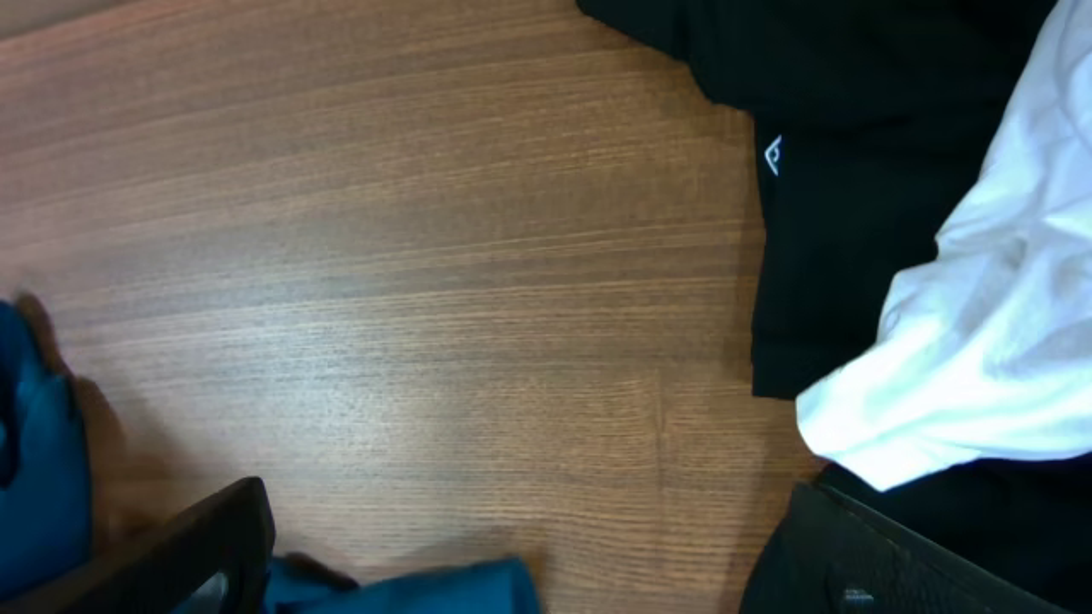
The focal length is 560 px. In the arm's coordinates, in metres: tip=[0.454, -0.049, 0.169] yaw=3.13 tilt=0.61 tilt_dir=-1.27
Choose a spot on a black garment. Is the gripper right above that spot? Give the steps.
Black garment: pixel (874, 79)
Where the gripper would land: (619, 431)
Offset right in the image ~ 0.106 m
Offset up in the image ~ 0.143 m
Image right, in the arm's axes = (cos(yaw), sin(yaw)) = (cos(3.13), sin(3.13)) = (-1.000, 0.012)
Image up, in the arm's axes = (-sin(yaw), cos(yaw)) = (-0.012, -1.000)
Move = offset right * image right + offset up * image up = 0.106 * (-1.000, 0.012) + 0.143 * (-0.012, -1.000) = (-0.108, -0.142) m
New position = tip + move = (0.454, -0.049) + (-0.108, -0.142) = (0.346, -0.191) m
Length of the move = sqrt((-0.108)**2 + (-0.142)**2) = 0.178 m
Lined up (within 0.02 m)? 0.178 >= 0.02, so no
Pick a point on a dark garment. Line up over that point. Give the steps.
Dark garment: pixel (43, 446)
Where the gripper would land: (619, 431)
Offset right in the image ~ -0.338 m
Offset up in the image ~ -0.016 m
Image right, in the arm's axes = (cos(yaw), sin(yaw)) = (cos(3.13), sin(3.13)) = (-1.000, 0.012)
Image up, in the arm's axes = (-sin(yaw), cos(yaw)) = (-0.012, -1.000)
Move = offset right * image right + offset up * image up = -0.338 * (-1.000, 0.012) + (-0.016) * (-0.012, -1.000) = (0.338, 0.012) m
New position = tip + move = (0.454, -0.049) + (0.338, 0.012) = (0.792, -0.037) m
Length of the move = sqrt(0.338**2 + 0.012**2) = 0.338 m
Already lined up (within 0.02 m)? 0.338 >= 0.02, so no
